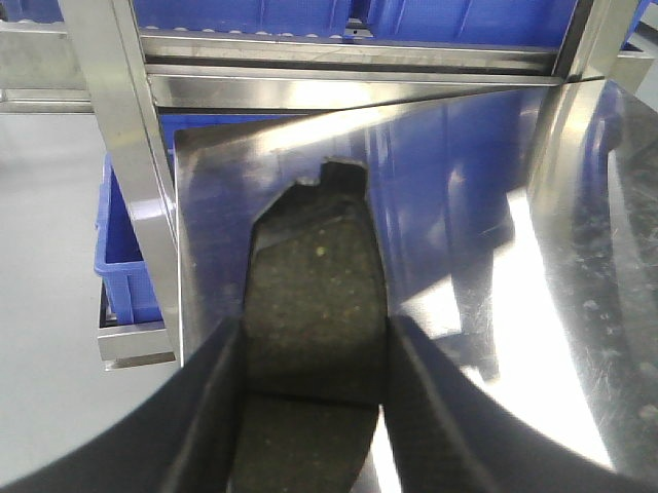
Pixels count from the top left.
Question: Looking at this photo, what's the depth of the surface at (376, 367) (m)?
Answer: 0.113

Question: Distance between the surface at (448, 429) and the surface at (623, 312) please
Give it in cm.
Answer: 41.0

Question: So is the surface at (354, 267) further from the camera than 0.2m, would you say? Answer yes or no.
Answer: no

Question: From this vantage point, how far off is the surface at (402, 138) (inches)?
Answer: 23.7

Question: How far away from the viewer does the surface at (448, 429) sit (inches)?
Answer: 2.9

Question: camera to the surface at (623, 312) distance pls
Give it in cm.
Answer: 41.0

